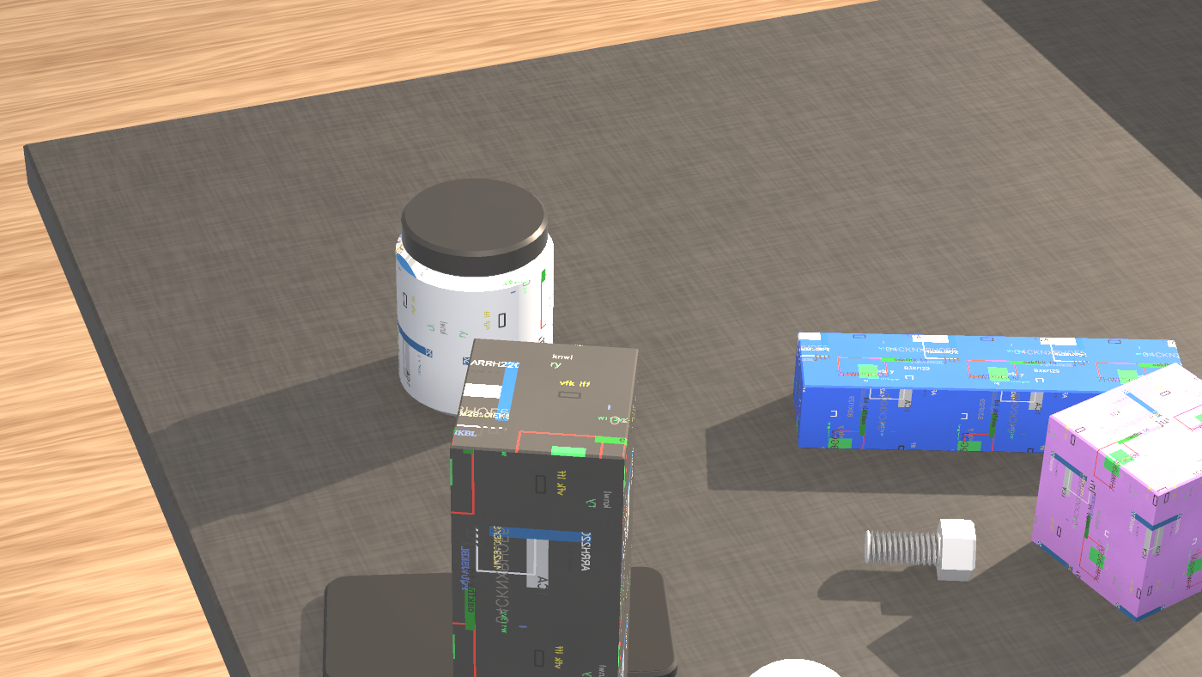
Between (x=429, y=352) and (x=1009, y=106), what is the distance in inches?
18.56

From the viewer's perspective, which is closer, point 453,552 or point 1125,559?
point 453,552

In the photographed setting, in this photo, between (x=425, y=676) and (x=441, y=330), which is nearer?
(x=425, y=676)

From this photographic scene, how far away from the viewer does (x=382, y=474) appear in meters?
1.266

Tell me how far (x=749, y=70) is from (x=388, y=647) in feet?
1.918

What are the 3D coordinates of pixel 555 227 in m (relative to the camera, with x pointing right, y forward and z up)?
(-0.026, 1.457, 0.062)

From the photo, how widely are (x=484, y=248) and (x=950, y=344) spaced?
0.241 meters

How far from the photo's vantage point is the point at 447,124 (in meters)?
1.550

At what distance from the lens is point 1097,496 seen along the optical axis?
1180mm

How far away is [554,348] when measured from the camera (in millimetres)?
1016

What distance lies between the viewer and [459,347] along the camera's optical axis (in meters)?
1.275

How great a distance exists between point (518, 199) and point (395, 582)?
0.702 ft

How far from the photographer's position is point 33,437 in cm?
233.2

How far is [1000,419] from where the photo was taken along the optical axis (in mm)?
1279

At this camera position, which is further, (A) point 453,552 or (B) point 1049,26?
(B) point 1049,26

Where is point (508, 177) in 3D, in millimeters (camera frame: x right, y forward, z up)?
(-53, 1501, 93)

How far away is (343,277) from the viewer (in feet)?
4.628
